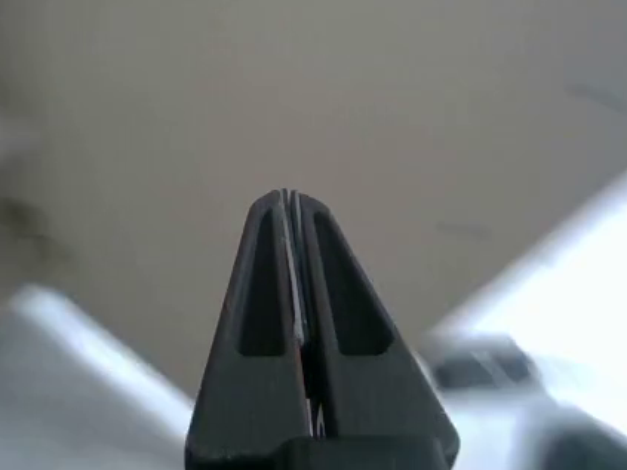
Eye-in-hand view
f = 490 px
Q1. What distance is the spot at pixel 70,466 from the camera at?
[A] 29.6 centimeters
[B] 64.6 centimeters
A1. [B] 64.6 centimeters

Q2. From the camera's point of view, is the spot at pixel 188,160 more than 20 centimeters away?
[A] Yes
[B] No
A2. [A] Yes

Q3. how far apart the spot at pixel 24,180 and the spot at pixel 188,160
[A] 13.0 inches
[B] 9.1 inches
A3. [B] 9.1 inches

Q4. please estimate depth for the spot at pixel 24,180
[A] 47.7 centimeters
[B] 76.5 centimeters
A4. [A] 47.7 centimeters

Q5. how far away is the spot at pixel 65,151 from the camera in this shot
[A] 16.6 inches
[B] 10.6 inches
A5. [A] 16.6 inches

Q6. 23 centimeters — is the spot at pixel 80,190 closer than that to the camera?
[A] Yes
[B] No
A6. [B] No

